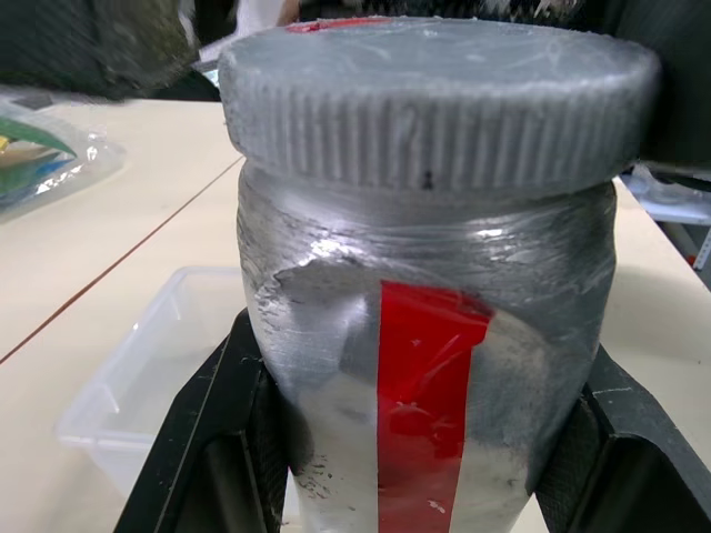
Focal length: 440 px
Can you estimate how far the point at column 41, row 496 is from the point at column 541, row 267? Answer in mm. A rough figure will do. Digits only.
166
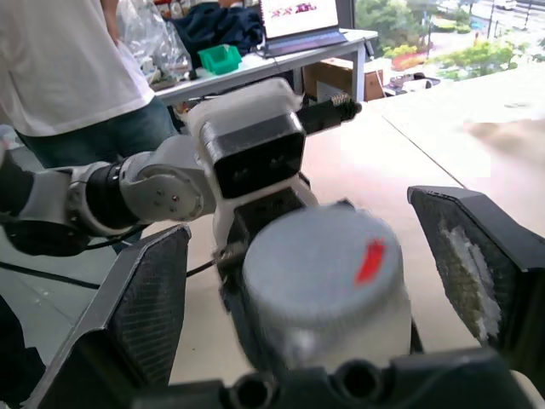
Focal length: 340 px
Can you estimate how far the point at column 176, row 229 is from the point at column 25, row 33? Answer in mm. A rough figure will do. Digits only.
1040
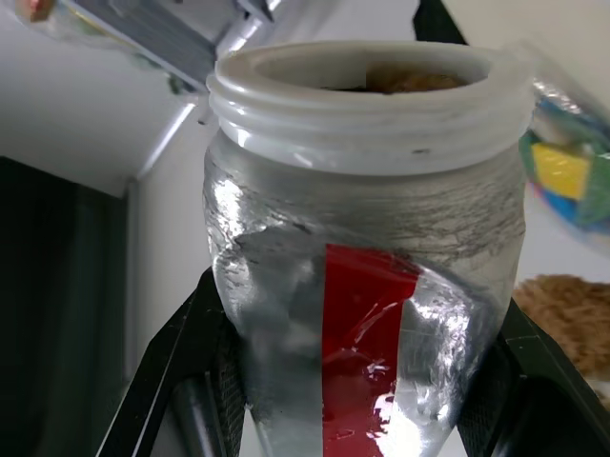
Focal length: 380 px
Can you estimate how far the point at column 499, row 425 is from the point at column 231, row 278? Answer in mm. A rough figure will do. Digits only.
51
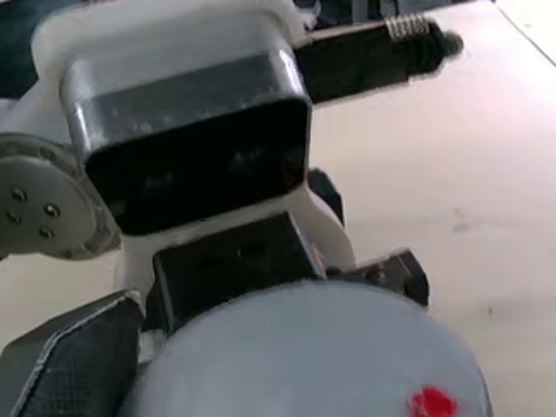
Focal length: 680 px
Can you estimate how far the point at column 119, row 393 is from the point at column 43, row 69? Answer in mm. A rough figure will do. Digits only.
59
